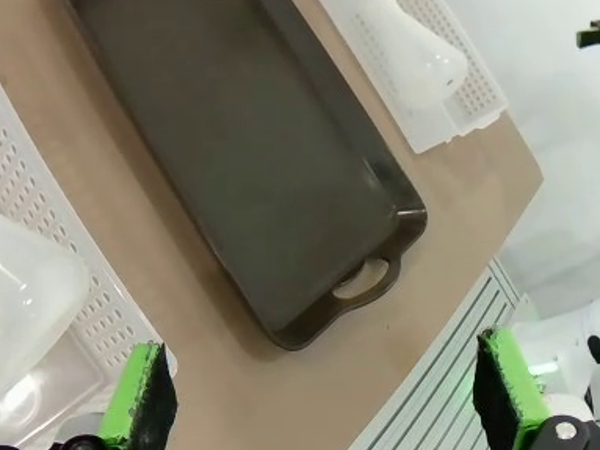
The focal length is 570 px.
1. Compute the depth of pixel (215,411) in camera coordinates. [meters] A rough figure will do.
Roughly 0.41 m.
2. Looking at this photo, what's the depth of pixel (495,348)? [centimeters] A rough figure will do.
Its depth is about 12 cm.
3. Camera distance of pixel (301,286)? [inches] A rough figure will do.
That's 20 in.
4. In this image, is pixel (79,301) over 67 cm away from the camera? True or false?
False.
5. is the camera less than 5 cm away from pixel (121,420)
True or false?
False.
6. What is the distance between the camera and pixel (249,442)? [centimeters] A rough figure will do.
Its depth is about 41 cm.
